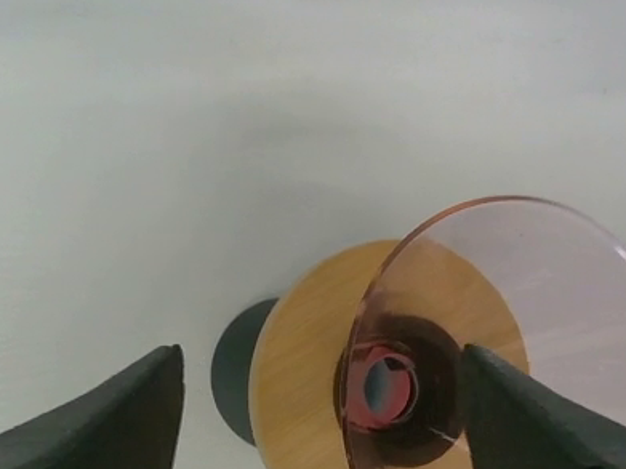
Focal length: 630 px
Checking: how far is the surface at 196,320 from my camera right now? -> 13.9 inches
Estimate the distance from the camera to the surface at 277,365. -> 8.6 inches
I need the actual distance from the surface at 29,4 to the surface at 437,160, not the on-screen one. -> 10.5 inches
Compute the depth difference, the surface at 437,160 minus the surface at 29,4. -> 2.7 inches
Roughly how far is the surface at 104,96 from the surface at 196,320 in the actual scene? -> 5.4 inches
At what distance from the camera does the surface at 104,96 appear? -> 14.2 inches
